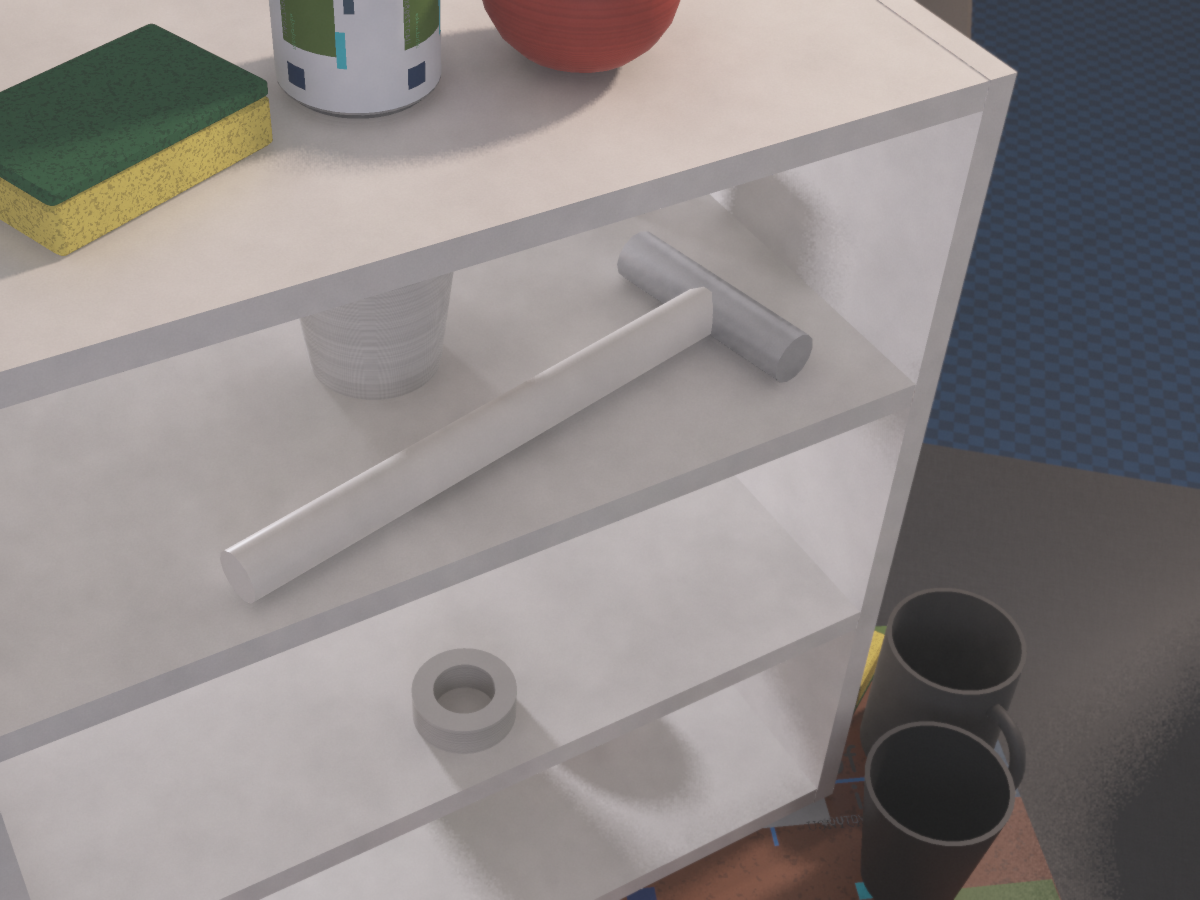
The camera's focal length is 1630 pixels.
[request] Estimate depth: the hammer located at (x=526, y=412). Tell me briefly.
[reply] It's about 73.7 centimeters away.
[request] Estimate depth: pixel (x=359, y=13). Tell me briefly.
[reply] It's about 60.3 centimeters away.
[request] Estimate depth: the sponge located at (x=122, y=134). Tell me briefly.
[reply] It's about 57.2 centimeters away.
[request] Estimate depth: the mug located at (x=950, y=657). Tell me briefly.
[reply] It's about 108.1 centimeters away.
[request] Estimate depth: the cup located at (x=932, y=802). Tell me briefly.
[reply] It's about 100.4 centimeters away.
[request] Estimate depth: pixel (x=234, y=32). Tell me briefly.
[reply] It's about 68.2 centimeters away.
[request] In the actual world, pixel (x=374, y=106) is how far from the hammer located at (x=526, y=412)? Tell me briefly.
[reply] It comes to 16.6 centimeters.
